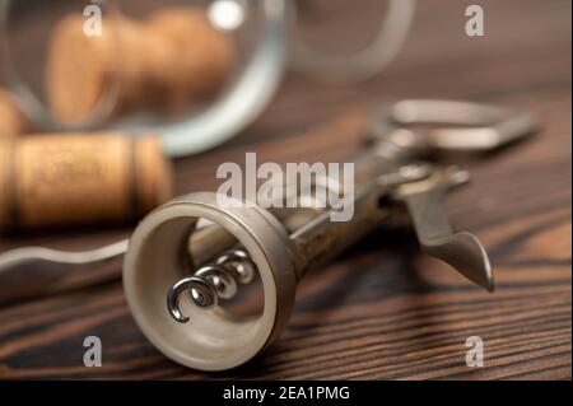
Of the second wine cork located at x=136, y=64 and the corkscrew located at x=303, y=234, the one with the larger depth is the second wine cork.
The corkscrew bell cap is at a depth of 26cm.
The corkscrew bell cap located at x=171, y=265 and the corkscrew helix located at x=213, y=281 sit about 1cm from each other.
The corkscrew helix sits 26cm from the camera.
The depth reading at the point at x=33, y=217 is 31cm.
